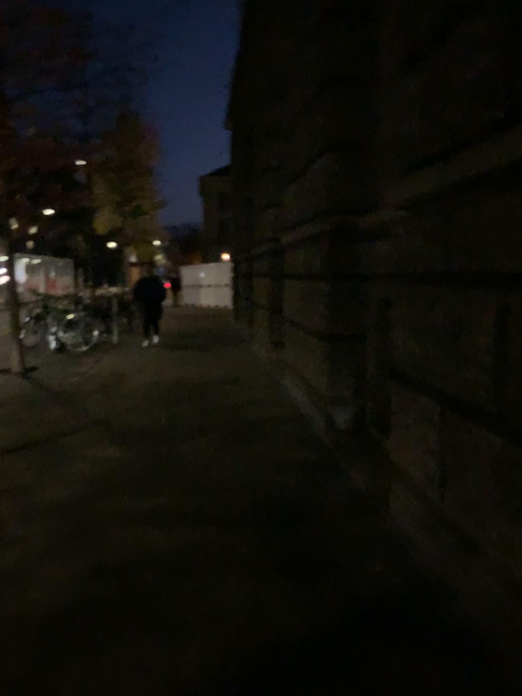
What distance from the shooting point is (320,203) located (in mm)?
4832

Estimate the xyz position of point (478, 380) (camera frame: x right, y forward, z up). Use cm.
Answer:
(81, 215, -15)

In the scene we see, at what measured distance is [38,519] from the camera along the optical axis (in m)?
3.27

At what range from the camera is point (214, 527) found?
3.10 meters

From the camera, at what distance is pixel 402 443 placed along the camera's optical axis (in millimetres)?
3000

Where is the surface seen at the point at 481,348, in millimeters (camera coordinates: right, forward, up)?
(806, 2125, -28)

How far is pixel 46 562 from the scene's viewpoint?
2750 millimetres

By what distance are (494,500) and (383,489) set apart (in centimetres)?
138

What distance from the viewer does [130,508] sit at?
338 cm

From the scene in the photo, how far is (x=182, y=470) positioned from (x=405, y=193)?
7.78ft

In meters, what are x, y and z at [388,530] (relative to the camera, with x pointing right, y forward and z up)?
(0.66, 2.99, -0.97)

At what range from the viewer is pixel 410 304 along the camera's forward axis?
282 cm

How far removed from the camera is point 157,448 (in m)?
4.56

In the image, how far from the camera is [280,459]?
4215mm
